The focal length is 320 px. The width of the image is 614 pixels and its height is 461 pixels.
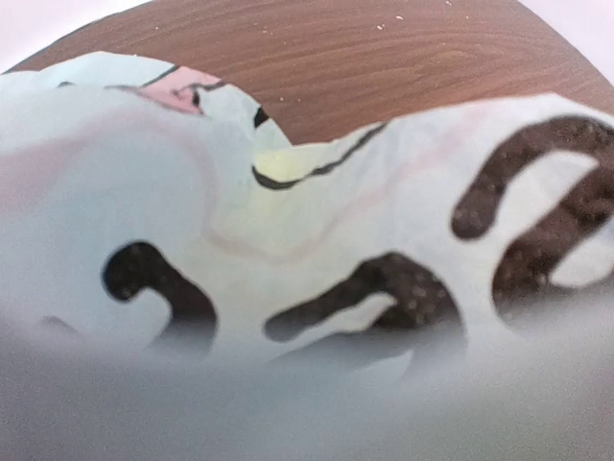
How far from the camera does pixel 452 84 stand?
22.6cm

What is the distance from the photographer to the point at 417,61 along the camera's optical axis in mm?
233

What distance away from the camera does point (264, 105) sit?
195mm

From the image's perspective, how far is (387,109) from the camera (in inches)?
8.01

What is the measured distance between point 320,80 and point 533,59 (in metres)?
0.277

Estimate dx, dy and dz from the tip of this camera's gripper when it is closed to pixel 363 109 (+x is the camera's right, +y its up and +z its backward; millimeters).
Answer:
(31, 139, -108)

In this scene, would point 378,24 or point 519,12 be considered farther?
point 519,12

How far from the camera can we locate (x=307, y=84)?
0.207 m

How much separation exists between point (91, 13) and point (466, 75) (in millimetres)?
408

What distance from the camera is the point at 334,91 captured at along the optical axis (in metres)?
0.207

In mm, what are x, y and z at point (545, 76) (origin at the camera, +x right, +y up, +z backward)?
(255, 181, -263)

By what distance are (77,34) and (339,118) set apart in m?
0.314

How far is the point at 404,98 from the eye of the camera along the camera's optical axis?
211 mm

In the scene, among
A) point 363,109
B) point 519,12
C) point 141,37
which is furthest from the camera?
point 519,12

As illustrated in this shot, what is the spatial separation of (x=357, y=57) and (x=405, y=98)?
0.055m

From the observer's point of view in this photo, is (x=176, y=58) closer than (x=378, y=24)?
Yes

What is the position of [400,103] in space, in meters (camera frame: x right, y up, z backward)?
(0.060, 0.096, -0.208)

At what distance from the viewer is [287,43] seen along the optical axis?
0.747ft

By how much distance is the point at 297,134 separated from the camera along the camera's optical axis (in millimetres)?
187

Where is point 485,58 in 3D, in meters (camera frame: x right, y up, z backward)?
(0.170, 0.180, -0.255)

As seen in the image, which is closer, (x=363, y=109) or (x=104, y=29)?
(x=363, y=109)

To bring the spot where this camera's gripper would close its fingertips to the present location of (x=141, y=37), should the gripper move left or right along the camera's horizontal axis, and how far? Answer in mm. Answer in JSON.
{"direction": "left", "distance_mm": 160}

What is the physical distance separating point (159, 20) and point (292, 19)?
5.20 inches

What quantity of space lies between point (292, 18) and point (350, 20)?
0.054 m

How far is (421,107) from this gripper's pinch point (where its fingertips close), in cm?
20.2

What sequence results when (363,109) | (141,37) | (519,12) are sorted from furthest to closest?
1. (519,12)
2. (141,37)
3. (363,109)
